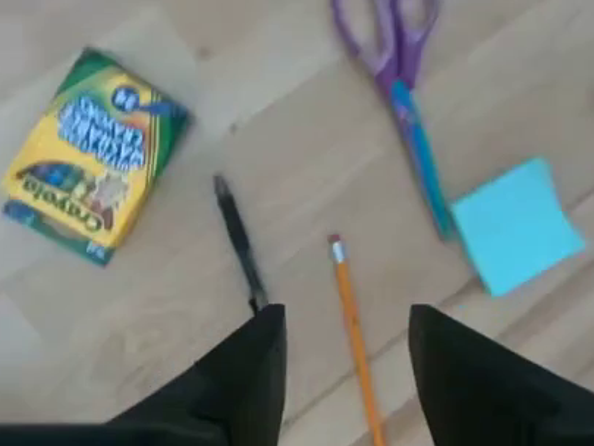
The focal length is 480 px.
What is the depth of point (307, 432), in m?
0.35
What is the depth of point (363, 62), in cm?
32.4
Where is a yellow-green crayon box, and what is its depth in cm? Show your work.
Location: (90, 162)
Opposite edges: (46, 236), (143, 80)
Apparent size = √((143 - 46)² + (236 - 80)²) = 184 px
True size ≈ 11.4 cm
Depth = focal length × true size / apparent size = 480 × 11.4 / 184 = 29.7 cm
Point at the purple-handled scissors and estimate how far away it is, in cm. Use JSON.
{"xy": [393, 63], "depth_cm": 32.2}
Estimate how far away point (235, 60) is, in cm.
31.3
